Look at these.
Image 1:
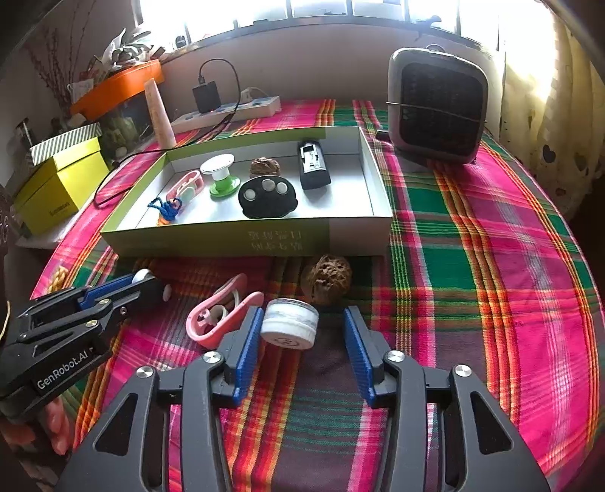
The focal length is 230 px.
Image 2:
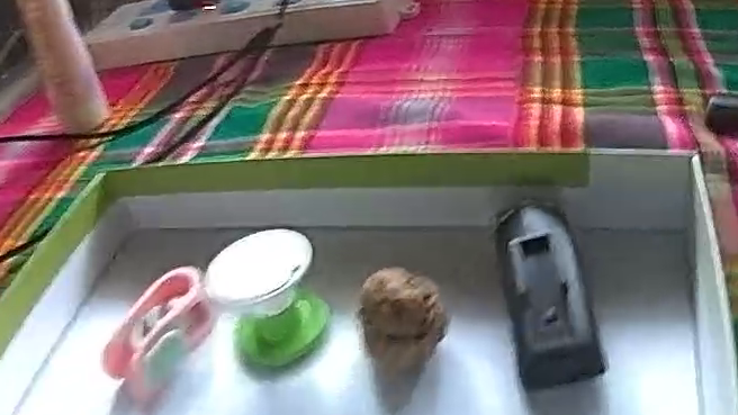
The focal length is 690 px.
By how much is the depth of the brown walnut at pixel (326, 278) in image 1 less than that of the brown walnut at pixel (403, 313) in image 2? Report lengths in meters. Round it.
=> 0.08 meters.
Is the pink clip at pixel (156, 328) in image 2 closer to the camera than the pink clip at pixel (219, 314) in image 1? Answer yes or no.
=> No.
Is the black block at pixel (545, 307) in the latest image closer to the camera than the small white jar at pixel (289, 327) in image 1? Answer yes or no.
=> No.
